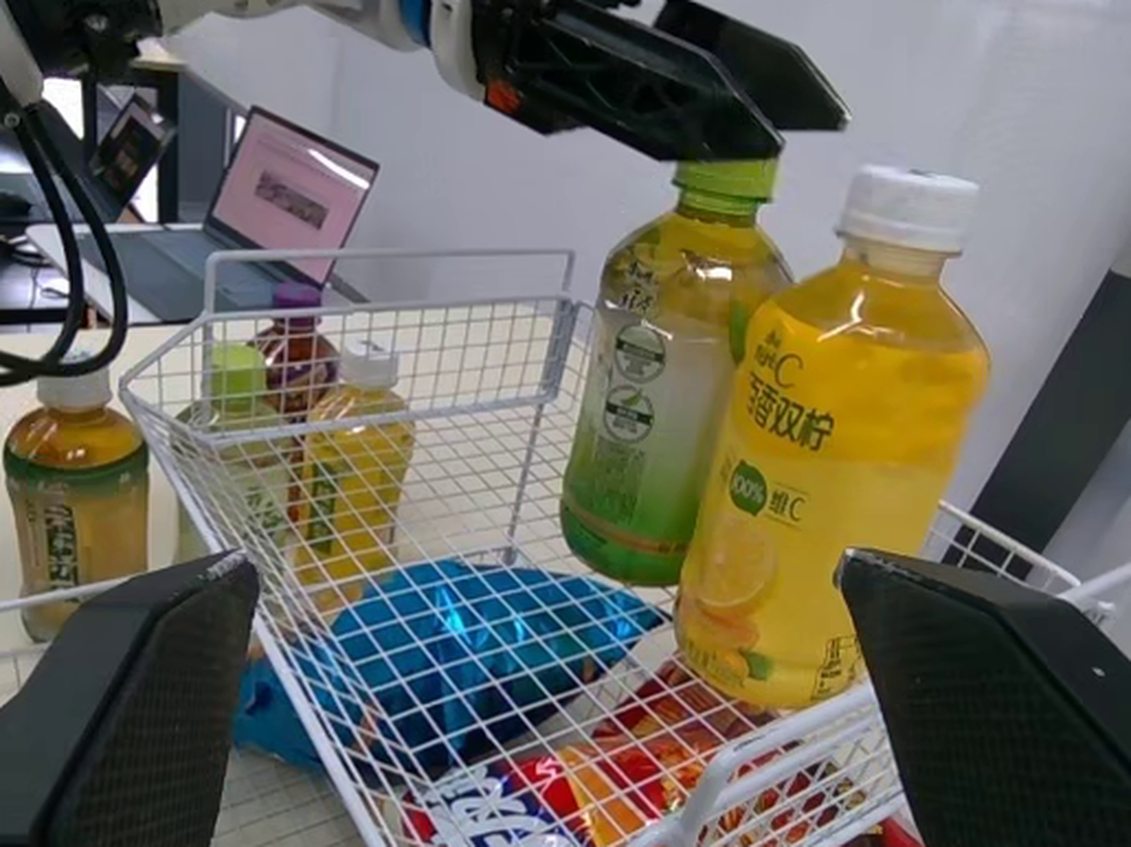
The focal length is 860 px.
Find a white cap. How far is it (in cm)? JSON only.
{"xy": [897, 207], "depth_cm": 20.1}
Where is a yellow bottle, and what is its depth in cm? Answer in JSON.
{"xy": [864, 374], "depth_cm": 20.5}
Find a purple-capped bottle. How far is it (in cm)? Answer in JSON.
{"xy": [301, 360], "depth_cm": 42.1}
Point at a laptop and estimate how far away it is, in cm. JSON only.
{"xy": [293, 192], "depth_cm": 119.9}
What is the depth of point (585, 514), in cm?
30.1
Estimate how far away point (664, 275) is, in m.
0.256
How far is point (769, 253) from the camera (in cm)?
26.1
